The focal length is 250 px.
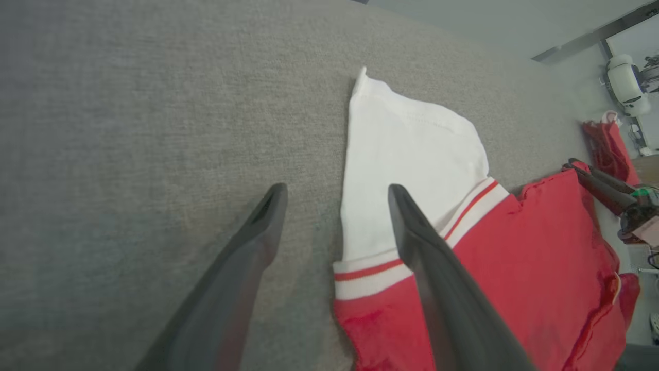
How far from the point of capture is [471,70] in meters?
0.26

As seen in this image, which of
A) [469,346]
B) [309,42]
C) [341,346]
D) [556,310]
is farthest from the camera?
[556,310]

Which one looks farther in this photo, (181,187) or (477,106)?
(477,106)

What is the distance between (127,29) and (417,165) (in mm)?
175

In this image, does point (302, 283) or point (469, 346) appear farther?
point (302, 283)

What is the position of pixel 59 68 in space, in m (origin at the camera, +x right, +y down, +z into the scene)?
(-0.107, -0.043, 0.093)

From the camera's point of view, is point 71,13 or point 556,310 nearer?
point 71,13

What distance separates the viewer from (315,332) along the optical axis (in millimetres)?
114

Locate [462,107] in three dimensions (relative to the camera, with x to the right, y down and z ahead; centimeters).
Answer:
(12.0, -6.2, 22.2)

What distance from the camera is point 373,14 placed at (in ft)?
0.68

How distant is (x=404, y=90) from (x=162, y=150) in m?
0.16

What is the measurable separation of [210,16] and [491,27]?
36.16 inches

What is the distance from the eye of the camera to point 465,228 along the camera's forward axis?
0.581 ft

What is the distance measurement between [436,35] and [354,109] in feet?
0.56

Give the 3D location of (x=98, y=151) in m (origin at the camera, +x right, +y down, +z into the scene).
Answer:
(-0.088, -0.010, 0.092)

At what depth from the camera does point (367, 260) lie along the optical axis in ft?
0.43

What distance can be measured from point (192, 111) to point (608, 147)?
22.44 inches

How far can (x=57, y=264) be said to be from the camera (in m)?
0.08

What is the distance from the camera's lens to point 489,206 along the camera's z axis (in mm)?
197

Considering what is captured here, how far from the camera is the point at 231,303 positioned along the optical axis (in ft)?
0.20

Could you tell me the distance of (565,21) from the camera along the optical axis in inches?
30.70

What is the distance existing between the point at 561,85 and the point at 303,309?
579 millimetres

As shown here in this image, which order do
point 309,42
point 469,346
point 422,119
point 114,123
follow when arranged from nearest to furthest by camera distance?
point 469,346 → point 114,123 → point 309,42 → point 422,119
